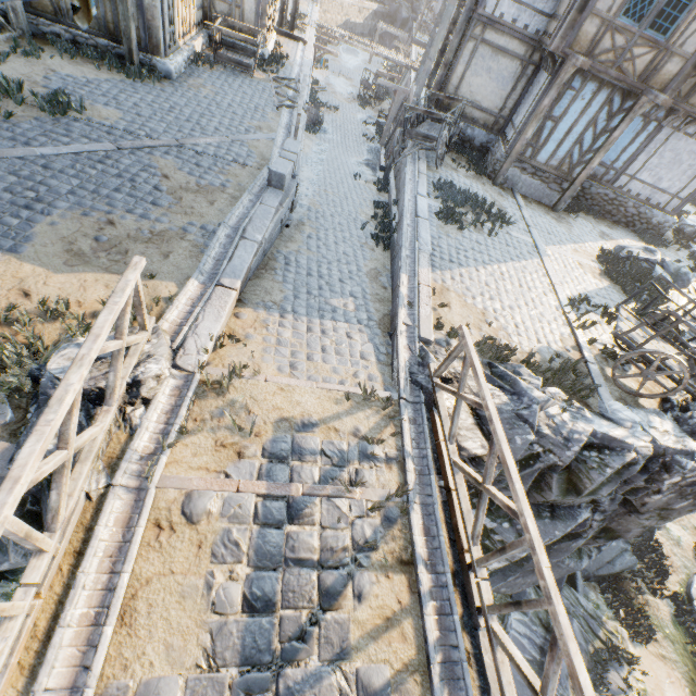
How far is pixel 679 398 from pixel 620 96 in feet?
33.1

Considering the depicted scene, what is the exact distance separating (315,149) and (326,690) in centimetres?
1940

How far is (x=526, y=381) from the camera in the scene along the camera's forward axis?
20.7ft

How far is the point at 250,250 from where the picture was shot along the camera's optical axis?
21.4 ft

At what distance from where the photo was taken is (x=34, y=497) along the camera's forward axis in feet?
11.6

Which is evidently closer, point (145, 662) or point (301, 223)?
point (145, 662)

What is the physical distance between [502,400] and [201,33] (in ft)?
55.5

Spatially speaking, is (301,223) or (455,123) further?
(455,123)

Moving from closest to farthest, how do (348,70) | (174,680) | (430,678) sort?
(174,680), (430,678), (348,70)

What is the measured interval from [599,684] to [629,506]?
7.16 metres

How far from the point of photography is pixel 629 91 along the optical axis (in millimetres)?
11109

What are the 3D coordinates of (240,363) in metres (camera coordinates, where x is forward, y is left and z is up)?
(4.66, 1.44, -0.21)

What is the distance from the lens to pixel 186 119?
9.37m

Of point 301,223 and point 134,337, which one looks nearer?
point 134,337

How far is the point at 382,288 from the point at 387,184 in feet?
30.2

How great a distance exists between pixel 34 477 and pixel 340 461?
2993mm

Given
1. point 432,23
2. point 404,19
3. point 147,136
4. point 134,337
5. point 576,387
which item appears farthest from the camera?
point 404,19

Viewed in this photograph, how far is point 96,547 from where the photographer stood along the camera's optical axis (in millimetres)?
3205

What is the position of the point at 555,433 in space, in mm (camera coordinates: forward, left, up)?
(6023, -3586, -1478)

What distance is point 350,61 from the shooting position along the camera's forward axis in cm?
3425

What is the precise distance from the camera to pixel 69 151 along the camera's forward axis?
698cm

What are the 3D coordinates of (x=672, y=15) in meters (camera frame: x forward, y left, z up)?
(9.69, -9.04, 9.25)

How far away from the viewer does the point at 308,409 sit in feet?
15.9
